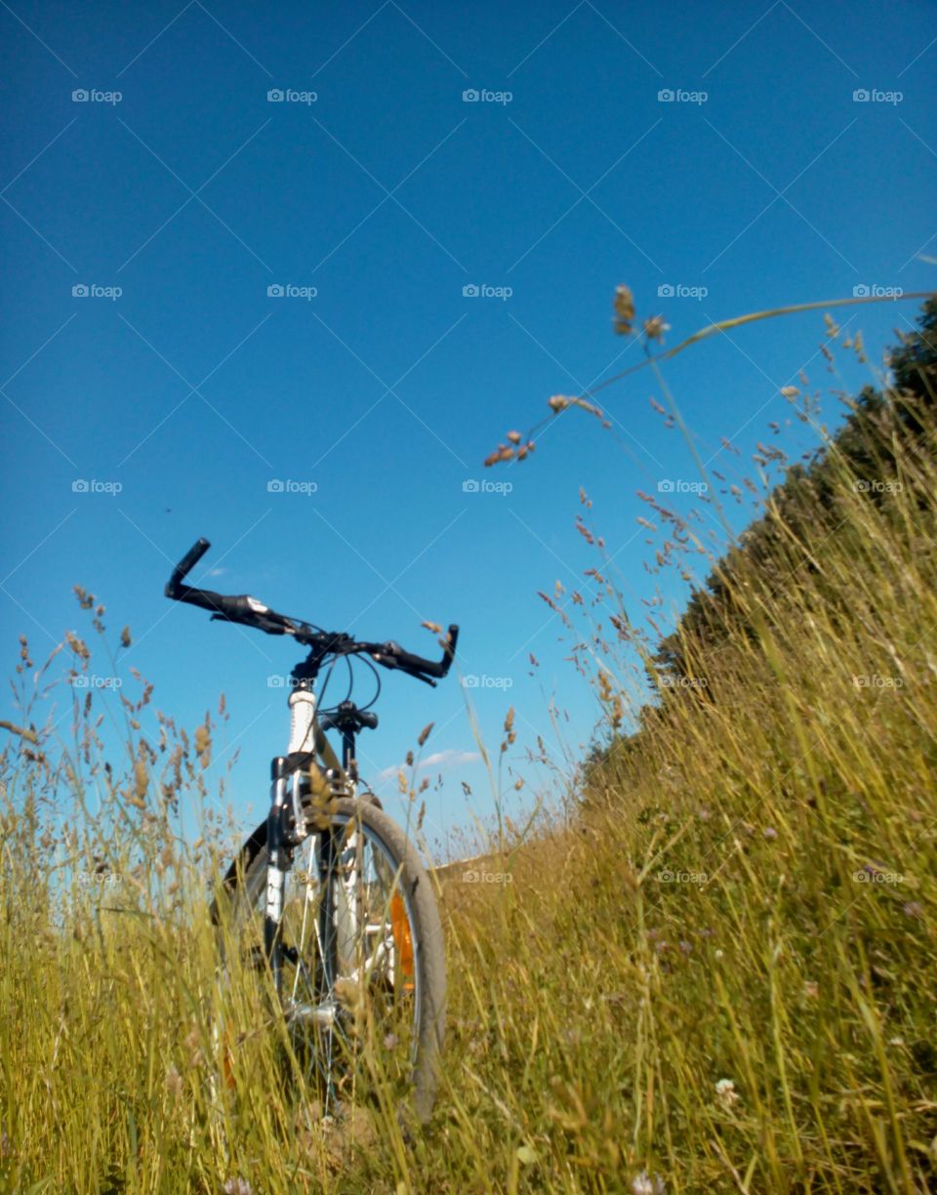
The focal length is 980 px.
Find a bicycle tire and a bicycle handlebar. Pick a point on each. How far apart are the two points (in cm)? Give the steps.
Bicycle tire: at (421, 925), depth ≈ 167.3 cm
Bicycle handlebar: at (302, 629), depth ≈ 210.6 cm
Difference across the image ≈ 56.4 cm
Depth difference = 210.6 - 167.3 = 43.3 cm
Distance = √(difference across the image² + depth difference²) = √(56.4² + 43.3²) = 71.1 cm
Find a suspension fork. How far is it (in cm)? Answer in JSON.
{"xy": [276, 865], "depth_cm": 192.5}
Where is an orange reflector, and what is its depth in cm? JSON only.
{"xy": [403, 940], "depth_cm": 172.6}
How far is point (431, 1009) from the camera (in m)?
1.585
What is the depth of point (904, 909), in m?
1.230
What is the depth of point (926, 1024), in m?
1.120
